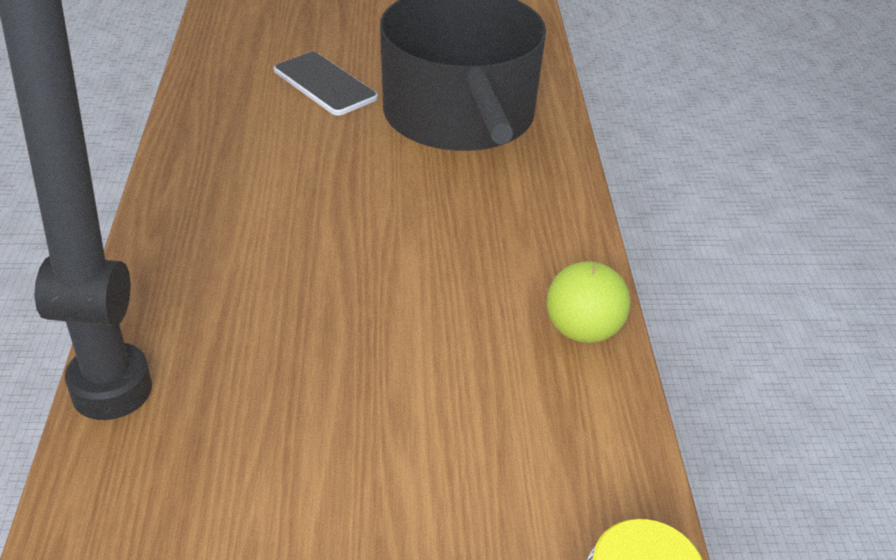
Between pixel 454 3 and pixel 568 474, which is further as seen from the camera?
pixel 454 3

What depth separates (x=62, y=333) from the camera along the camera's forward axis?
6.127 ft

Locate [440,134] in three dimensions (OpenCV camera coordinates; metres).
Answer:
(-0.009, -0.174, 1.176)

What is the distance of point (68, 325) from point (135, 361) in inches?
3.00

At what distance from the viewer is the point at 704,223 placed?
219.5cm

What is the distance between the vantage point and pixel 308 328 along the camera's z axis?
3.133 feet

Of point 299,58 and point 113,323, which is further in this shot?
point 299,58

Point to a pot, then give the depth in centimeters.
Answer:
(445, 90), 113.4 centimeters

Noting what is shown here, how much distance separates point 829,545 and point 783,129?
124.3 cm

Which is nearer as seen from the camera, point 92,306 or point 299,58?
point 92,306

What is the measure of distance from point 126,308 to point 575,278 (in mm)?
399

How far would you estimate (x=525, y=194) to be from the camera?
1129mm

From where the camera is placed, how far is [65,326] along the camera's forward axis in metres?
1.88

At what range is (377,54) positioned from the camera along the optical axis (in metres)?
1.36

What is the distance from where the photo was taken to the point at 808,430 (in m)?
1.76

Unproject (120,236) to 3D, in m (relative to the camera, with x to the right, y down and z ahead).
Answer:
(-0.348, -0.046, 1.047)

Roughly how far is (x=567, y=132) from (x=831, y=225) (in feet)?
3.97

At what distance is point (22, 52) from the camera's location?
0.67 m
